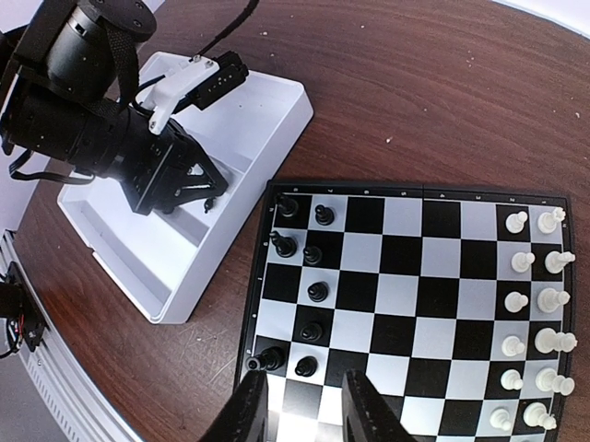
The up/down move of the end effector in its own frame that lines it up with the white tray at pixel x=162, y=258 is 0.08 meters down.
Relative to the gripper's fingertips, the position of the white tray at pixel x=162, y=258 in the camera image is higher.
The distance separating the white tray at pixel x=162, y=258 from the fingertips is 0.27 meters.
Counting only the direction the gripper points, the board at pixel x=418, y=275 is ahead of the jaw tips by 0.13 meters.
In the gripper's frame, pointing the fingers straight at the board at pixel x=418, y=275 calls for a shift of 0.09 meters right and 0.04 meters down.
